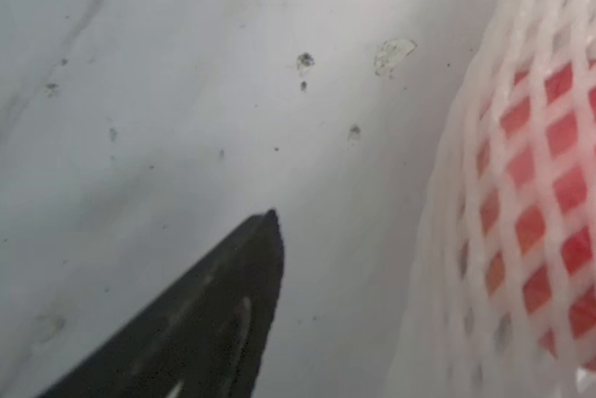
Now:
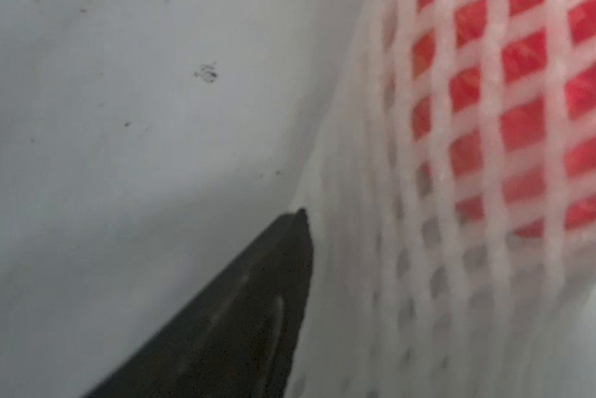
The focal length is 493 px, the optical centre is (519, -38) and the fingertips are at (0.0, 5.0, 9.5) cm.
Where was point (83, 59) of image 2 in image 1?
[151, 213]
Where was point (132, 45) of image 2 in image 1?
[192, 199]
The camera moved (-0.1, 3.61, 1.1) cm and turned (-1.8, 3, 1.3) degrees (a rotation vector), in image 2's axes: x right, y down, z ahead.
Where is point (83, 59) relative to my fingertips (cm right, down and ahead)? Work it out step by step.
Same point in image 1: (151, 213)
Lens distortion: small
Without the rotation = (151, 213) rotated by (1.8, -3, -1.3) degrees = (121, 212)
Disparity in y = 212 - 59 = 153 px
Pixels from centre = 212 - (-38) = 250 px
Depth = (focal length * move down - pixels from centre * move ahead) / disparity = (493 * 3.61 - 250 * 1.1) / 153 = (1779.73 - 275) / 153 = 1504.73 / 153 = 9.8 cm
Right of the camera = (x - centre x) * depth / focal length = (83 - 519) * 9.8 / 493 = -8.7 cm
Down from the camera = (y - centre y) * depth / focal length = (59 - (-38)) * 9.8 / 493 = 1.9 cm
Offset = (right, down, depth) - fingertips = (-8.7, 1.9, 9.8) - (0.0, 5.0, 9.5) = (-8.7, -3.1, 0.3) cm
Between the fingers? no
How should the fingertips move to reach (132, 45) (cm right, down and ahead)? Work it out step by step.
Same point in image 1: (192, 199)
Lens distortion: small
Without the rotation = (192, 199) rotated by (1.8, -3, -1.3) degrees = (164, 196)
Disparity in y = 196 - 45 = 151 px
Pixels from centre = 196 - (-38) = 234 px
Depth = (focal length * move down - pixels from centre * move ahead) / disparity = (493 * 3.61 - 234 * 1.1) / 151 = (1779.73 - 257.4) / 151 = 1522.33 / 151 = 10.1 cm
Right of the camera = (x - centre x) * depth / focal length = (132 - 519) * 10.1 / 493 = -7.9 cm
Down from the camera = (y - centre y) * depth / focal length = (45 - (-38)) * 10.1 / 493 = 1.7 cm
Offset = (right, down, depth) - fingertips = (-7.9, 1.7, 10.1) - (0.0, 5.0, 9.5) = (-7.9, -3.3, 0.6) cm
Between the fingers? no
